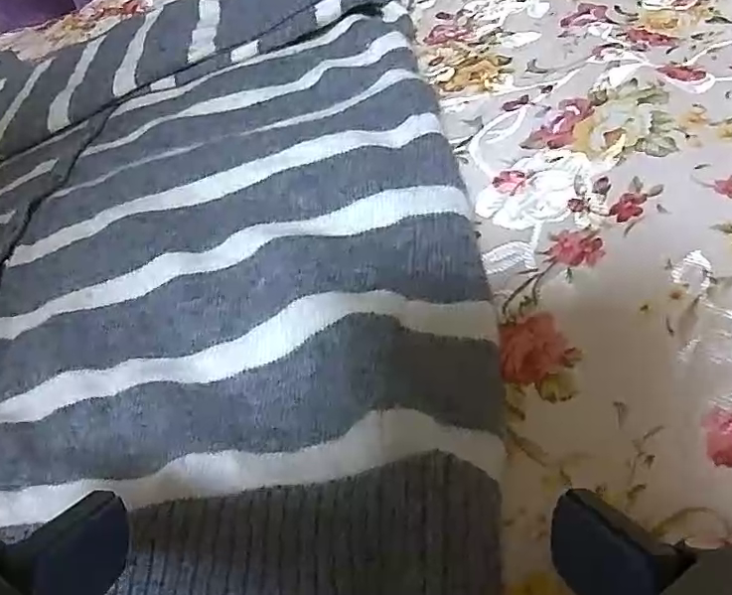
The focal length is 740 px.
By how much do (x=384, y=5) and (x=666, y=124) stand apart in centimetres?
15.1

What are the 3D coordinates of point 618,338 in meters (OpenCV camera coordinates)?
(0.054, 0.008, 0.153)

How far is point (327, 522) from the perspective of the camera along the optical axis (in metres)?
0.14

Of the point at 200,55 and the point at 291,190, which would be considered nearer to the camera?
the point at 291,190

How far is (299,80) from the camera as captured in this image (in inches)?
11.04

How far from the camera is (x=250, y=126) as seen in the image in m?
0.27

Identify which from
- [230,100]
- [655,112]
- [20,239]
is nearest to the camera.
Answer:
[655,112]

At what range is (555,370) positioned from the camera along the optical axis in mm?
155

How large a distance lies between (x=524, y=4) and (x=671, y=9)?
64mm

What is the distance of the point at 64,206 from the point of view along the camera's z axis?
25.9 cm

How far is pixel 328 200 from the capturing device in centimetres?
21.0

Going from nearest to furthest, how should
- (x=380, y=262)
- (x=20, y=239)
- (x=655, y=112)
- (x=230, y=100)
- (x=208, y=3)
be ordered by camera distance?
(x=380, y=262) → (x=655, y=112) → (x=20, y=239) → (x=230, y=100) → (x=208, y=3)

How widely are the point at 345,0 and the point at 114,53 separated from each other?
0.13m

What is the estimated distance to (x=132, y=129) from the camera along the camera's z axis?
0.30 m

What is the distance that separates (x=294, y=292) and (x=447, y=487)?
2.84 inches

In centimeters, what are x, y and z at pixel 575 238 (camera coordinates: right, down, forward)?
(5.3, -1.5, 18.2)

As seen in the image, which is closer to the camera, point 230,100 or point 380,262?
point 380,262

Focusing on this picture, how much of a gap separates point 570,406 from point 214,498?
0.254 feet

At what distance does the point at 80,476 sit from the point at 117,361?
3.6 cm

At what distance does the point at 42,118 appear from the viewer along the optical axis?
0.33 metres

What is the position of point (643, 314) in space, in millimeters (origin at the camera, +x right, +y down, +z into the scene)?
(60, 3, 154)

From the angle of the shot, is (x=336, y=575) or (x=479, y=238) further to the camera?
(x=479, y=238)

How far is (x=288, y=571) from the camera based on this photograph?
135mm
